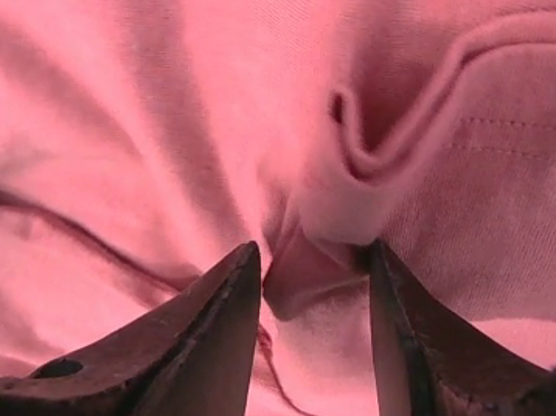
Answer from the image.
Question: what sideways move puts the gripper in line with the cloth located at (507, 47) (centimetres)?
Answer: 3.6 centimetres to the right

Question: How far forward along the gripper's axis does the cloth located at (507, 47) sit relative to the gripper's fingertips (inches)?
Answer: Approx. 0.3 inches

